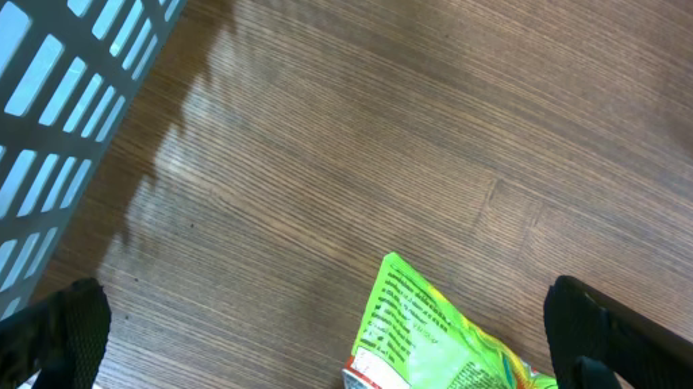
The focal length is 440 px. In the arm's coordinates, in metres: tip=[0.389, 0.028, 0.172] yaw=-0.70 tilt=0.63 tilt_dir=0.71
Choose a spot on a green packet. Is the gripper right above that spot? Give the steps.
Green packet: pixel (419, 349)
Where the gripper would land: (293, 247)
Offset right in the picture ≈ 0.073 m
Offset up in the picture ≈ -0.055 m
Picture right, in the arm's axes = (cos(yaw), sin(yaw)) = (cos(-0.70), sin(-0.70)) = (0.765, -0.644)
Picture up, in the arm's axes = (-sin(yaw), cos(yaw)) = (0.644, 0.765)
Move = offset right × picture right + offset up × picture up = 0.073 × (0.765, -0.644) + (-0.055) × (0.644, 0.765) = (0.020, -0.089) m
New position = tip + move = (0.389, 0.028) + (0.020, -0.089) = (0.409, -0.061) m
Distance to move = √(0.020² + (-0.089)²) = 0.091 m
Lined up (within 0.02 m)? 0.091 ≥ 0.02, so no
